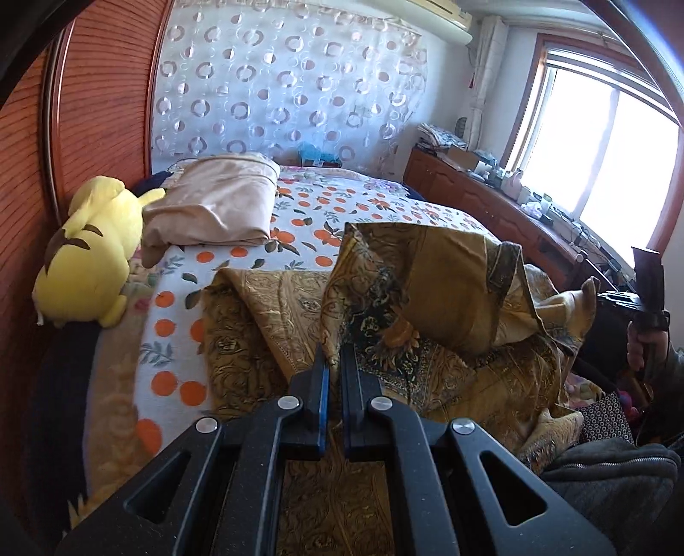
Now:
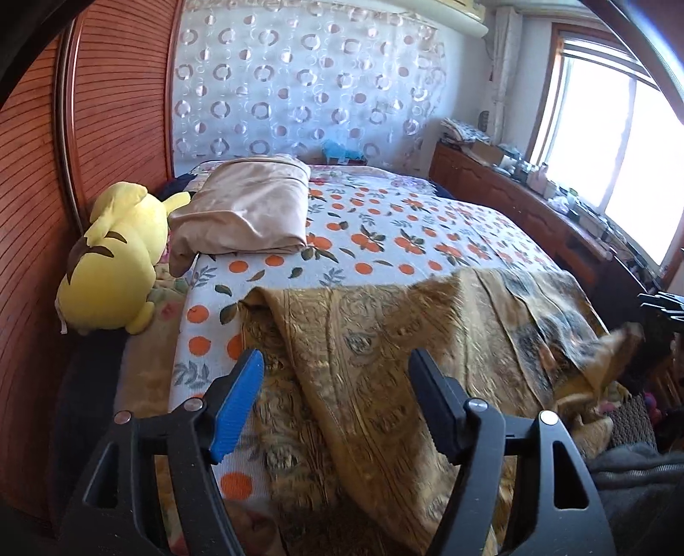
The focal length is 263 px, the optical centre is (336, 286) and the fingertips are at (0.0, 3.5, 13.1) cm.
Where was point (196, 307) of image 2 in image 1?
[164, 293]
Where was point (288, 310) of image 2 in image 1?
[244, 277]
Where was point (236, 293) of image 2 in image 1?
[201, 281]
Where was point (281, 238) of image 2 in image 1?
[246, 231]
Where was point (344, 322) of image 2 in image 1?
[295, 290]
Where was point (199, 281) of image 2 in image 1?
[168, 269]
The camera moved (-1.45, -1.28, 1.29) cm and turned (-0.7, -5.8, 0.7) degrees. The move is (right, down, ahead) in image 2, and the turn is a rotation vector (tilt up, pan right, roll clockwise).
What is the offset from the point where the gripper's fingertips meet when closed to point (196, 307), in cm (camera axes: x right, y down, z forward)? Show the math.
In image 1: (164, 293)
Lens distortion: significant, but it mostly cancels in the depth
With the camera's turn undone = (164, 293) rotated by (0.7, 5.8, -0.7) degrees = (200, 291)
Shift in y = 291 - 307 = -16 px
Pixels from centre = 291 - 286 = 5 px
Depth = (focal length × move down - pixels from centre × move ahead) / shift = (263 × (-1.28) - 5 × 1.29) / (-16) = (-336.64 - 6.45) / (-16) = -343.09 / (-16) = 21.4 cm
Right of the camera ≈ -12.7 cm
Down from the camera ≈ 1.9 cm
From the fingertips = (right, down, depth) - fingertips = (-12.7, 1.9, 21.4) - (0.0, 3.5, 13.1) = (-12.7, -1.6, 8.3) cm
If I closed now, would that point be between the fingertips? no
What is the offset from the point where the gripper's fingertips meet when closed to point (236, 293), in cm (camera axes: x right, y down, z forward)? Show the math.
In image 1: (201, 281)
Lens distortion: small
With the camera's turn undone = (201, 281) rotated by (0.7, 5.8, -0.7) degrees = (233, 279)
Shift in y = 279 - 293 = -14 px
Pixels from centre = 279 - 286 = -7 px
Depth = (focal length × move down - pixels from centre × move ahead) / shift = (263 × (-1.28) - (-7) × 1.29) / (-14) = (-336.64 - (-9.03)) / (-14) = -327.61 / (-14) = 23.4 cm
Right of the camera ≈ -9.4 cm
Down from the camera ≈ 0.7 cm
From the fingertips = (right, down, depth) - fingertips = (-9.4, 0.7, 23.4) - (0.0, 3.5, 13.1) = (-9.4, -2.8, 10.3) cm
If I closed now, would that point be between the fingertips? no
